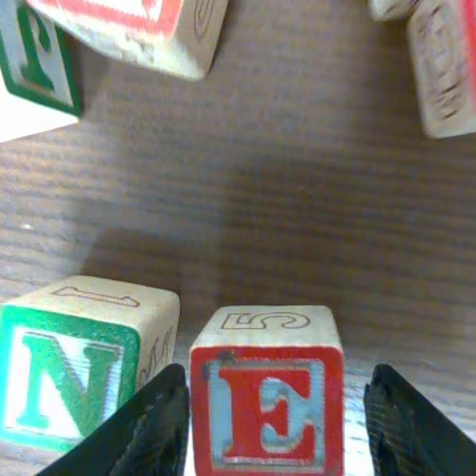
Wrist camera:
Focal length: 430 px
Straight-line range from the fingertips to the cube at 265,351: 19 mm.
